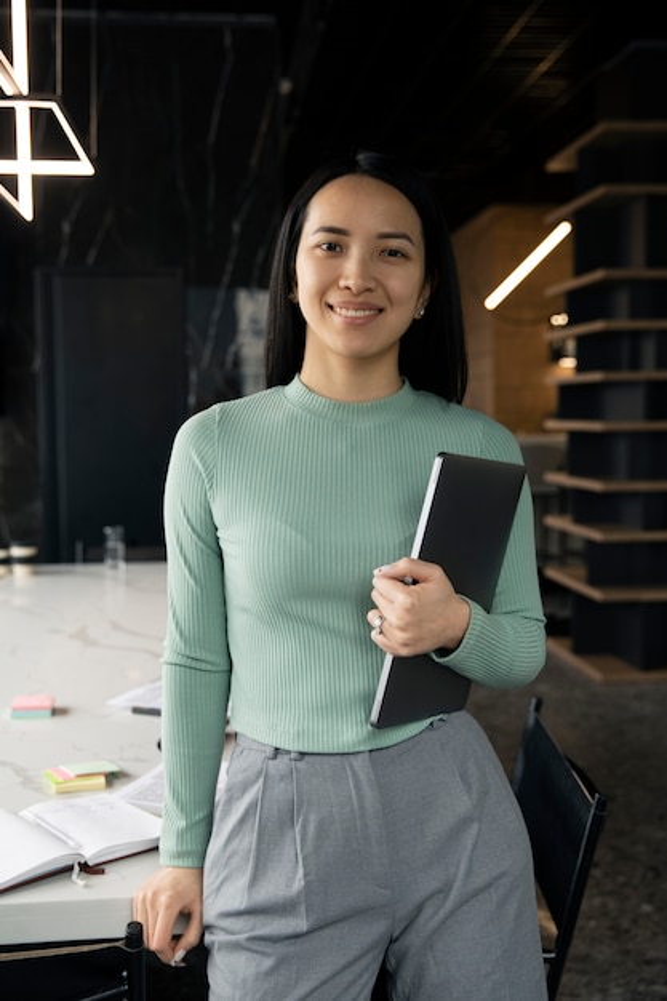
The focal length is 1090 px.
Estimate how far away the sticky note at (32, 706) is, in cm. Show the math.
Edge pixels: (10, 708), (55, 706)
True size ≈ 8.7 cm
Apparent size = sqrt((55 - 10)^2 + (708 - 706)^2) = 45 px
Distance = focal length * true size / apparent size = 1090 * 8.7 / 45 = 210.7 cm
